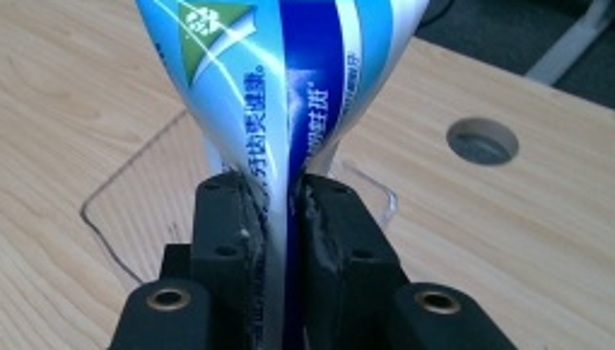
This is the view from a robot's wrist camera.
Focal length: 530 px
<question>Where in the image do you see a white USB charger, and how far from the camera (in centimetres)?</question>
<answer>There isn't a white USB charger in this view.</answer>
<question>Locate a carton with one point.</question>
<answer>I can't answer that: there isn't a carton in the photo.</answer>
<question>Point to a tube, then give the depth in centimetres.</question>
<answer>(285, 80), 9.7 cm</answer>
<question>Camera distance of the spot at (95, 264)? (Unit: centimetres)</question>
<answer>The camera is 32.2 cm from the spot at (95, 264).</answer>
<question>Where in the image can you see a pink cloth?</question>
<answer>I'd need a view that shows the pink cloth, and this one doesn't.</answer>
